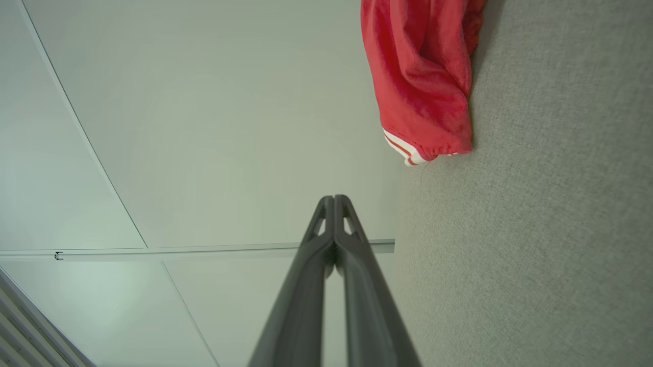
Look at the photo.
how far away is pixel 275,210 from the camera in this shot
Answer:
559 mm
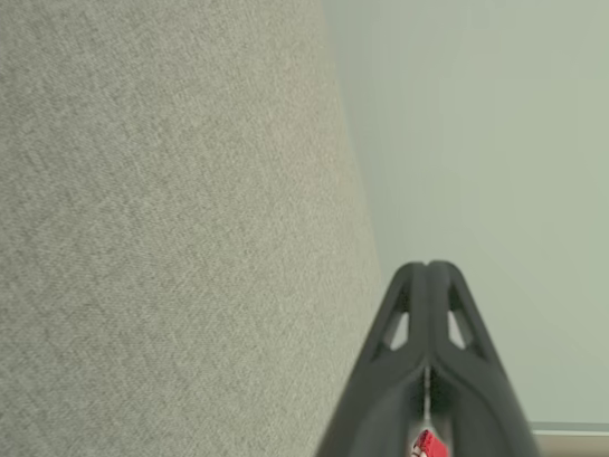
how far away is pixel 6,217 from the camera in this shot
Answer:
176 mm
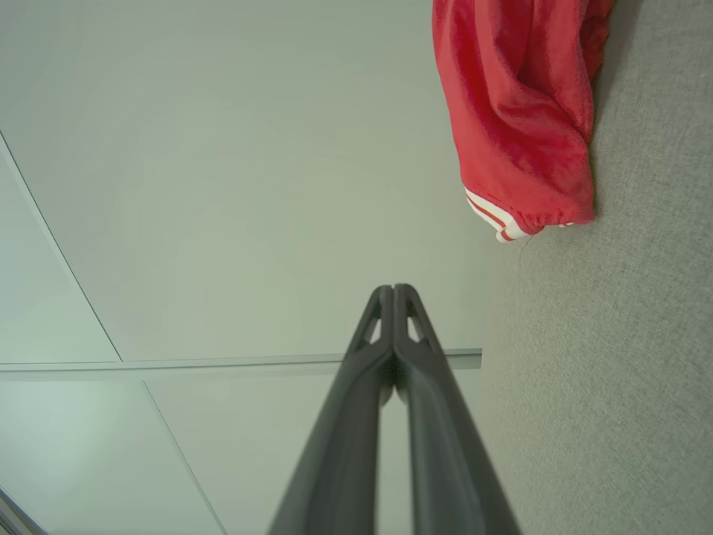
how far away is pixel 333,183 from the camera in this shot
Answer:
474 mm
